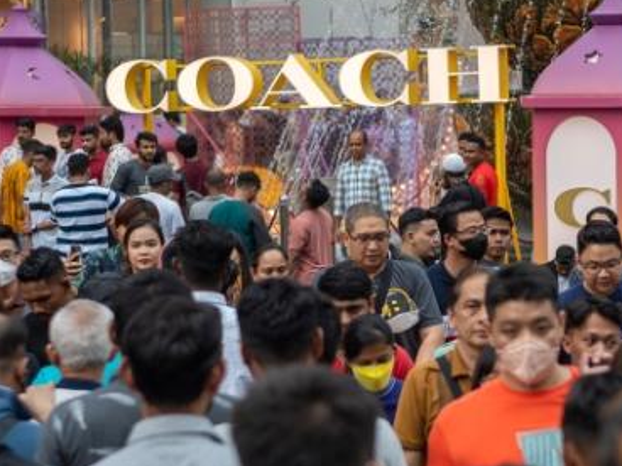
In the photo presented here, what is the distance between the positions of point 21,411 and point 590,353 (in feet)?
6.29

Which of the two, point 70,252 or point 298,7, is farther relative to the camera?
point 298,7

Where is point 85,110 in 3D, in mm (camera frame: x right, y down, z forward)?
(-2183, -1185, 22523)

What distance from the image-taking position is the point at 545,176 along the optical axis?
16.9m

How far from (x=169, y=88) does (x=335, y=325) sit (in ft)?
47.6

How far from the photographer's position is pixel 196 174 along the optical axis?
800 inches

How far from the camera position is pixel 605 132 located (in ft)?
54.7

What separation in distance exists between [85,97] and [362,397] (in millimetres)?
19051

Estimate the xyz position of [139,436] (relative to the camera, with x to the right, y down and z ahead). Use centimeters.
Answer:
(-37, 44, 503)

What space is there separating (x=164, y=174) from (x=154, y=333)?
11.0 metres

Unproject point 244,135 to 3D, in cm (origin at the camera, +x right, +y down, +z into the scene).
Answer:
(-68, -99, 2360)

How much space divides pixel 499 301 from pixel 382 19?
83.7ft

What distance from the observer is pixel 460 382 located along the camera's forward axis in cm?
764

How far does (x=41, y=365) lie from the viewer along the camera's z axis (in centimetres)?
935

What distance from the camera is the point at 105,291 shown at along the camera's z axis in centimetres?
889

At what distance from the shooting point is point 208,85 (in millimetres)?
20082

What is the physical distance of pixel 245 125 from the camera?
932 inches

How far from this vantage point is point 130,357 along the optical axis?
508cm

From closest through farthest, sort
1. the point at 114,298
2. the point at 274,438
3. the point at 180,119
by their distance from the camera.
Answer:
1. the point at 274,438
2. the point at 114,298
3. the point at 180,119

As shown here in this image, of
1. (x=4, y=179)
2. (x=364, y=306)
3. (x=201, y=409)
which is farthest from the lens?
(x=4, y=179)

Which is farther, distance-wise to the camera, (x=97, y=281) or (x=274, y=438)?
(x=97, y=281)

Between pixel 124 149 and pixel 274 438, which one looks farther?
pixel 124 149

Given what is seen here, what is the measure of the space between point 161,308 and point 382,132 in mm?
18024
